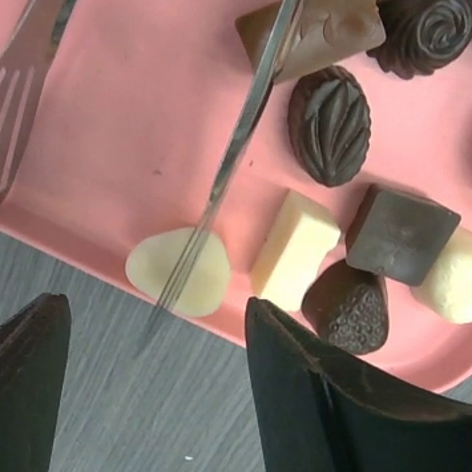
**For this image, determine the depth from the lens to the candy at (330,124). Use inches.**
5.9

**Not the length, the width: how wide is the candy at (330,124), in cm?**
2.3

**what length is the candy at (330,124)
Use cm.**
3.4

